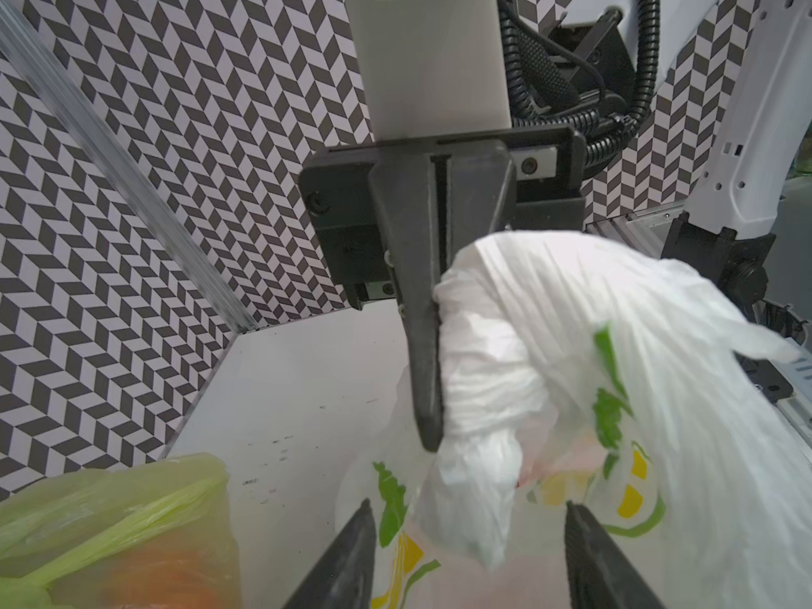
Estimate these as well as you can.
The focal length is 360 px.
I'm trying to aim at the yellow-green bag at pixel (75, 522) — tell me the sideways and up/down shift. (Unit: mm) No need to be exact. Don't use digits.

two hundred seventy-four millimetres left, then one hundred fifty-eight millimetres down

